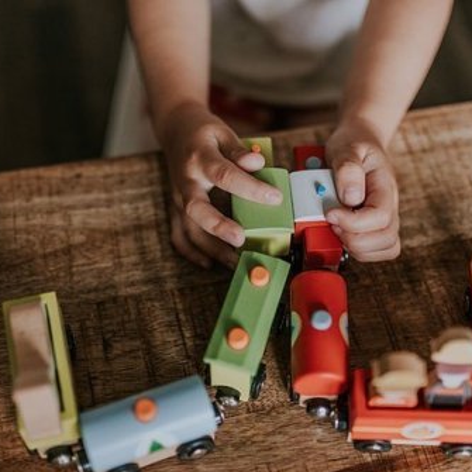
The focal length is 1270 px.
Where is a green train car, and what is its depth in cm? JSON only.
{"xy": [245, 327], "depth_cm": 57.1}
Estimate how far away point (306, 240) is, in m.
0.61
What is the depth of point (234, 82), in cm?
83.5
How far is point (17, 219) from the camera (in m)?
0.64
